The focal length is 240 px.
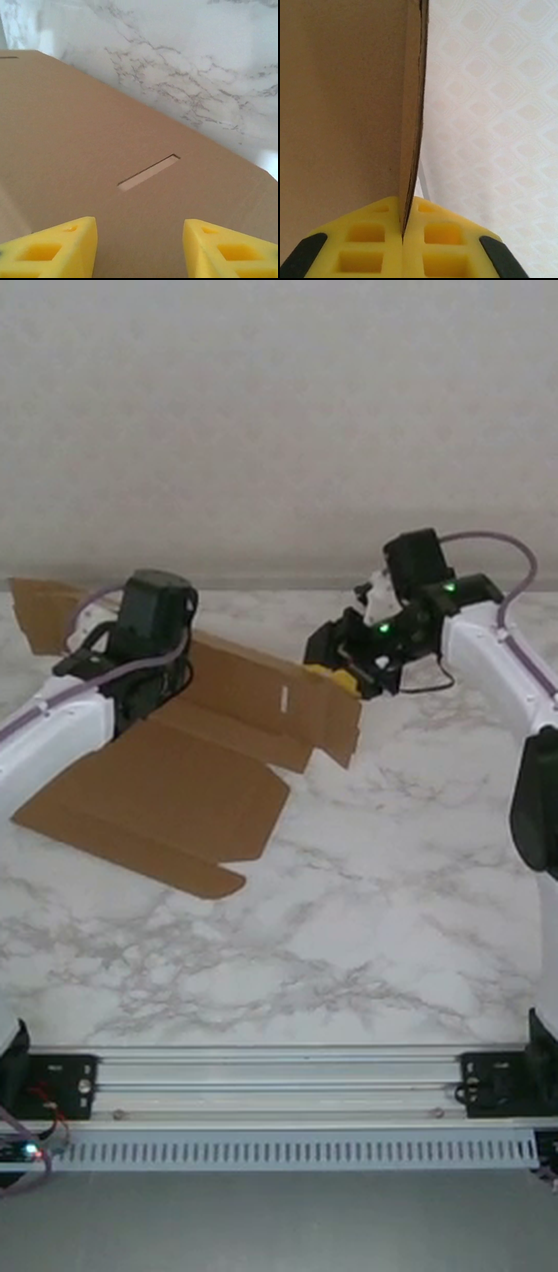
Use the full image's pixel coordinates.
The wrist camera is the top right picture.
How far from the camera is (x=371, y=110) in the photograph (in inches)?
4.18

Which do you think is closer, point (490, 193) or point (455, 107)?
point (455, 107)

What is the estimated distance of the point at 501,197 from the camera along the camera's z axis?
44.8cm

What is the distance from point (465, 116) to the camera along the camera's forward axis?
0.395 m

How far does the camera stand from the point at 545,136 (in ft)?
1.123

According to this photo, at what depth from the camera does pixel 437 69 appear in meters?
0.376

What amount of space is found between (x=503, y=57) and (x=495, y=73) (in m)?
0.025

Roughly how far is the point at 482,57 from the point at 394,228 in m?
0.310

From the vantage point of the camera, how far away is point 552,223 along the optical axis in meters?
0.417

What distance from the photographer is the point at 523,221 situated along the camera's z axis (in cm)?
45.1

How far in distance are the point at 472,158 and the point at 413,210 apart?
37.1 cm

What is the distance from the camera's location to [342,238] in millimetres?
62

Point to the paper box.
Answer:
(330, 113)

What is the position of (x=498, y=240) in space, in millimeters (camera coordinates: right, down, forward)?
(21, 27, 65)

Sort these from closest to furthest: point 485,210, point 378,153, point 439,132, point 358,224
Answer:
point 358,224 < point 378,153 < point 439,132 < point 485,210

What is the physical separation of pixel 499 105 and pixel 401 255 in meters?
0.330

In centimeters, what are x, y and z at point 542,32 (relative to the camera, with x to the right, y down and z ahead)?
(14.2, -12.2, 27.8)

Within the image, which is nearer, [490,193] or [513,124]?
[513,124]
